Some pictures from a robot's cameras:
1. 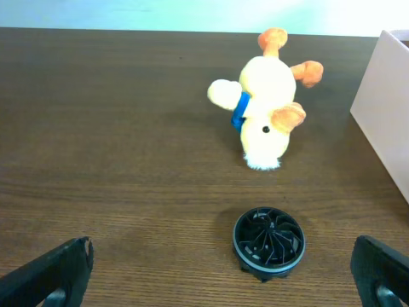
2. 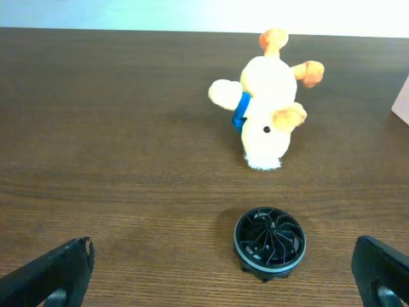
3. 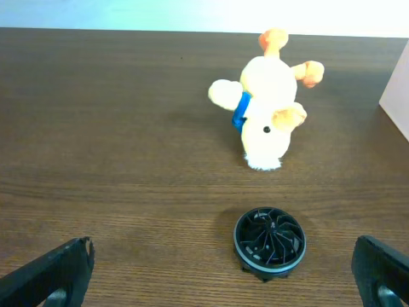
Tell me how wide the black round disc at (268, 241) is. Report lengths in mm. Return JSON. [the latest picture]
{"answer_mm": 51}
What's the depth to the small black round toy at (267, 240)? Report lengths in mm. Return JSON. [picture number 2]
{"answer_mm": 196}
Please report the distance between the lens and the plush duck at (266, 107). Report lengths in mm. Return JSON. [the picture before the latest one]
{"answer_mm": 270}
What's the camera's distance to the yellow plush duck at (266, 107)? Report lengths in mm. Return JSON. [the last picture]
{"answer_mm": 270}
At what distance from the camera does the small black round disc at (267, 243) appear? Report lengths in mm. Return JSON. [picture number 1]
{"answer_mm": 196}
